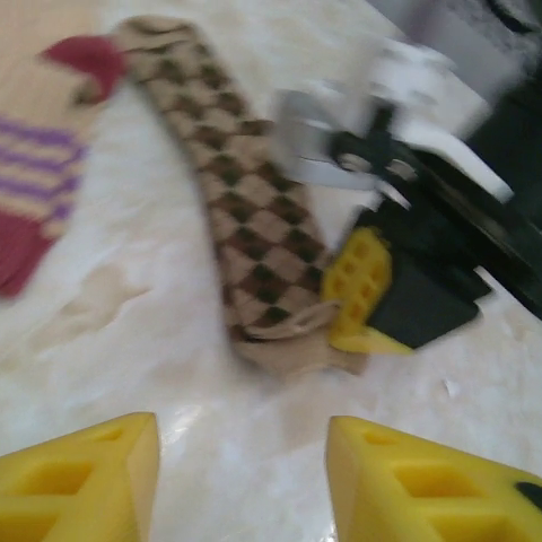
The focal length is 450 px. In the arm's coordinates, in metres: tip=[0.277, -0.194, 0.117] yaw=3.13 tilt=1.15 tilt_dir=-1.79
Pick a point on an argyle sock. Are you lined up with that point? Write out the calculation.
Argyle sock: pixel (253, 215)
Where the gripper would land, going straight down: (129, 512)
Offset right in the image ≈ 0.048 m
Offset up in the image ≈ 0.166 m
Image right, in the arm's axes = (cos(yaw), sin(yaw)) = (cos(3.13), sin(3.13)) = (-1.000, 0.012)
Image up, in the arm's axes = (-sin(yaw), cos(yaw)) = (-0.012, -1.000)
Move = offset right · image right + offset up · image up = 0.048 · (-1.000, 0.012) + 0.166 · (-0.012, -1.000) = (-0.050, -0.165) m
Target = tip + move = (0.277, -0.194) + (-0.050, -0.165) = (0.227, -0.359) m
Distance to move = √((-0.050)² + (-0.165)²) = 0.172 m
Lined up (within 0.02 m)? 0.172 ≥ 0.02, so no
